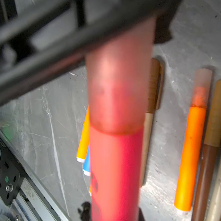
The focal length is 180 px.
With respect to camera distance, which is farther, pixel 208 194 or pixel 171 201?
pixel 171 201

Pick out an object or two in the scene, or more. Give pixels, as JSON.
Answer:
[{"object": "red pen", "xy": [114, 176]}]

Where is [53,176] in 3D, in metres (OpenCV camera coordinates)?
(-0.088, 0.097, 0.278)

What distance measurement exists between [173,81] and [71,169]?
17.7 centimetres

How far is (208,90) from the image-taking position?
0.178 meters

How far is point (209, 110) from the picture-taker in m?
0.177

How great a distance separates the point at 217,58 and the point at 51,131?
0.789ft

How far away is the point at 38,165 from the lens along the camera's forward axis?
299 mm

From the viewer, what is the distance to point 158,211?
0.631 ft

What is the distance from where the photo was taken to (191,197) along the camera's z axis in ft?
0.561

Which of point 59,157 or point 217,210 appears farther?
point 59,157

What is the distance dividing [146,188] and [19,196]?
23.9cm

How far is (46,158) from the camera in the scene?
290mm

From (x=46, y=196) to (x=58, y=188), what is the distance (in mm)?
29

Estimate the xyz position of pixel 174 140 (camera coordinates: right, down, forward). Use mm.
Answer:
(68, 30, 192)

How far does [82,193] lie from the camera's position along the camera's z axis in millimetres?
246

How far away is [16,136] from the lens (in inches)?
13.37
